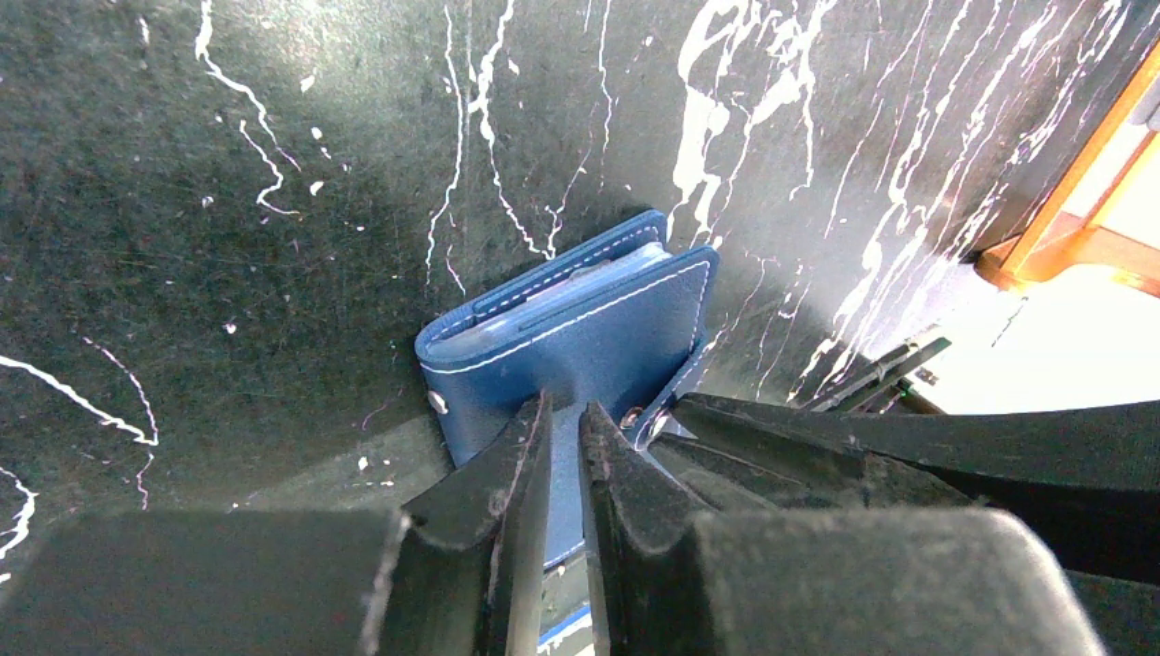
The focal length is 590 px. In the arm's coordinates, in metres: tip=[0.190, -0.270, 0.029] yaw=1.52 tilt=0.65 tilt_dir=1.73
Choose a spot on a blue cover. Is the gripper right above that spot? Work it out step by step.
Blue cover: pixel (614, 349)
Spot straight below the gripper: (560, 404)
Offset right in the picture: about 0.018 m
Offset up in the picture: about 0.010 m
Picture right, in the arm's axes = (cos(yaw), sin(yaw)) = (cos(1.52), sin(1.52)) = (0.051, 0.999)
Picture up, in the arm's axes = (-sin(yaw), cos(yaw)) = (-0.999, 0.051)
Move = offset right * picture right + offset up * picture up = 0.018 * (0.051, 0.999) + 0.010 * (-0.999, 0.051) = (-0.009, 0.018) m
Target = tip + move = (0.190, -0.270) + (-0.009, 0.018) = (0.181, -0.252) m
Distance to move = sqrt((-0.009)^2 + 0.018^2) = 0.02012 m
Lined up (within 0.02 m)? 0.02012 >= 0.02, so no
